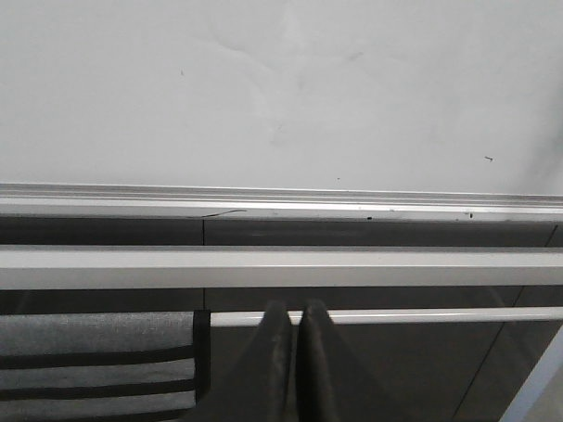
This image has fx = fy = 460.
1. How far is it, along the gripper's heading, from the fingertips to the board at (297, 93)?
roughly 13.5 cm
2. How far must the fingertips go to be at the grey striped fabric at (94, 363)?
roughly 25.9 cm
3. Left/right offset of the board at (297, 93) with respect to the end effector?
right: 0.2 cm
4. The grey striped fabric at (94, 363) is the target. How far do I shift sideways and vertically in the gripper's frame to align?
left: 13.8 cm; down: 14.4 cm
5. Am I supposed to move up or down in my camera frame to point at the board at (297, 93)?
up
